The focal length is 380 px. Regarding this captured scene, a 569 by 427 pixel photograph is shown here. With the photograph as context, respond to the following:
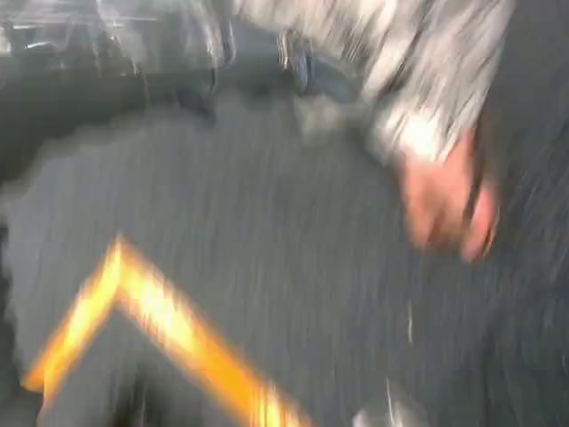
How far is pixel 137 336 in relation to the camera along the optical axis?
2.308 feet

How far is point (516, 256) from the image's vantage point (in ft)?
1.82

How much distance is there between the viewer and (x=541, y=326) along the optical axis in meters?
0.54

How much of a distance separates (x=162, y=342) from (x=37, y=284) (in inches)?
12.33

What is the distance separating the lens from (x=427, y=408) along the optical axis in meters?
0.56

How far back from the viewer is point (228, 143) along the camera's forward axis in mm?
697

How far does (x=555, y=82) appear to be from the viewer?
0.57m

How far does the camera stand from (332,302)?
2.036 feet

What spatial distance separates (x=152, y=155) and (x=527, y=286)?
657 mm

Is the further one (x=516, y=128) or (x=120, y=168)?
(x=120, y=168)

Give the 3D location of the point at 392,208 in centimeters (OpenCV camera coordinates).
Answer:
(17.0, -0.8, 61.3)

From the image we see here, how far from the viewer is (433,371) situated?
0.57m

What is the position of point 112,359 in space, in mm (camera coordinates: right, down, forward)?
(-331, 282, 709)

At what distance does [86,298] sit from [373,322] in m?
0.55

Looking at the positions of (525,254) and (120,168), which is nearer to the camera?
(525,254)

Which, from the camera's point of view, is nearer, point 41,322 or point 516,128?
point 516,128

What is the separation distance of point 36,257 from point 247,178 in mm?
490

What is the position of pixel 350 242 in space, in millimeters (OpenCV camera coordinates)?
(106, 47, 626)

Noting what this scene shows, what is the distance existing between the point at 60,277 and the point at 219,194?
15.14 inches

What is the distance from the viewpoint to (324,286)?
628mm

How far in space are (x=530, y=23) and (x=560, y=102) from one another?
0.13 m
